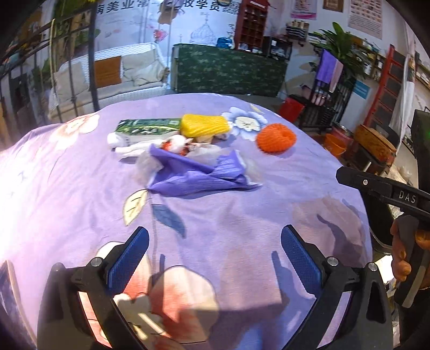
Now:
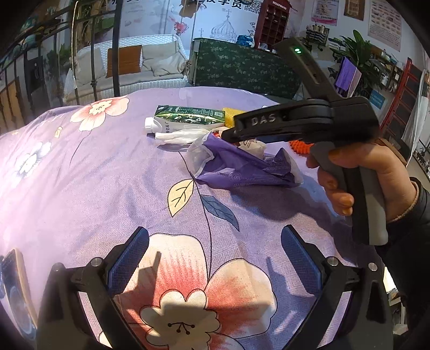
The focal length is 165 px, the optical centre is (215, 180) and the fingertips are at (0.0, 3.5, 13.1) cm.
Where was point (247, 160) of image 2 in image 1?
[194, 167]
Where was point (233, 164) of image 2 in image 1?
[181, 172]
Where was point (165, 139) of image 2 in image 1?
[124, 152]
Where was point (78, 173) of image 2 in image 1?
[53, 190]
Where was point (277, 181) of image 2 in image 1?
[229, 185]
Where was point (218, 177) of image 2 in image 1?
[167, 186]
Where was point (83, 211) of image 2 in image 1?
[56, 224]
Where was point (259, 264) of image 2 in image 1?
[203, 272]
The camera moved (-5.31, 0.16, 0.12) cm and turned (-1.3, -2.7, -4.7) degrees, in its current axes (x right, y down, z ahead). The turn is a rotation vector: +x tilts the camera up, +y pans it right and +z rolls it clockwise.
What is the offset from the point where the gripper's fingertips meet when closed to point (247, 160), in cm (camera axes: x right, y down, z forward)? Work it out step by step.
Match in image 1: (194, 167)
Lens distortion: small
With the camera's turn undone = (194, 167) rotated by (1.3, 2.7, 4.7) degrees = (203, 162)
Shift in x = 203 - 247 = -44 px
Pixels from centre = 203 - 215 = -12 px
Depth = (focal length * move right - pixels from centre * move ahead) / shift = (165 * (-5.31) - (-12) * 0.12) / (-44) = (-876.15 - (-1.44)) / (-44) = -874.71 / (-44) = 19.9 cm
Right of the camera = (x - centre x) * depth / focal length = (247 - 215) * 19.9 / 165 = 3.9 cm
Down from the camera = (y - centre y) * depth / focal length = (160 - 180) * 19.9 / 165 = -2.4 cm
From the fingertips = (right, down, depth) - fingertips = (3.9, -2.4, 19.9) - (0.0, 3.5, 13.1) = (3.9, -5.9, 6.8) cm
Between the fingers? no
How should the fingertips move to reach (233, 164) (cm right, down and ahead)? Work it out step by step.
Match in image 1: (181, 172)
Lens distortion: small
With the camera's turn undone = (181, 172) rotated by (1.3, 2.7, 4.7) degrees = (190, 166)
Shift in x = 190 - 233 = -43 px
Pixels from centre = 190 - 215 = -25 px
Depth = (focal length * move right - pixels from centre * move ahead) / shift = (165 * (-5.31) - (-25) * 0.12) / (-43) = (-876.15 - (-3)) / (-43) = -873.15 / (-43) = 20.3 cm
Right of the camera = (x - centre x) * depth / focal length = (233 - 215) * 20.3 / 165 = 2.2 cm
Down from the camera = (y - centre y) * depth / focal length = (164 - 180) * 20.3 / 165 = -2.0 cm
From the fingertips = (right, down, depth) - fingertips = (2.2, -2.0, 20.3) - (0.0, 3.5, 13.1) = (2.2, -5.5, 7.2) cm
Between the fingers? no
